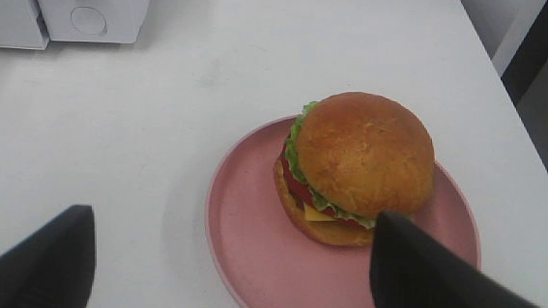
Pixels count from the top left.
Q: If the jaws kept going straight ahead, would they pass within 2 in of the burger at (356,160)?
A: no
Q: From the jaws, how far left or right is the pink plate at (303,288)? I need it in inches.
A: right by 1.9 in
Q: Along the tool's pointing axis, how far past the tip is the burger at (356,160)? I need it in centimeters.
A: about 18.1 cm
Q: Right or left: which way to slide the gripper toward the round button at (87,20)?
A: left
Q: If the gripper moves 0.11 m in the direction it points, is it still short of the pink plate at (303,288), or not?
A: yes
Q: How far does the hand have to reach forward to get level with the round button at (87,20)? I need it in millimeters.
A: about 401 mm
